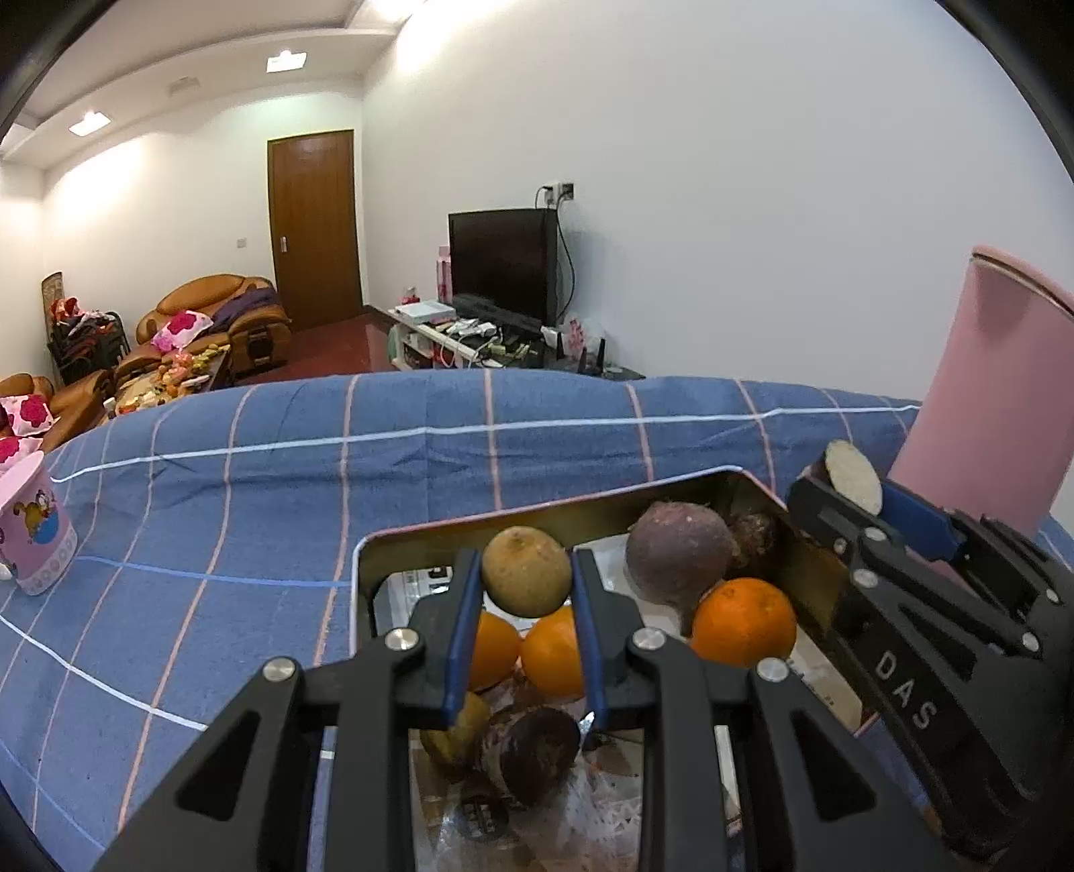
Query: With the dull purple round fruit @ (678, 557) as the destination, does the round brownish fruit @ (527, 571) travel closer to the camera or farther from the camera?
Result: Farther
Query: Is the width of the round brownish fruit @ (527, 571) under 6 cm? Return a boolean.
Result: True
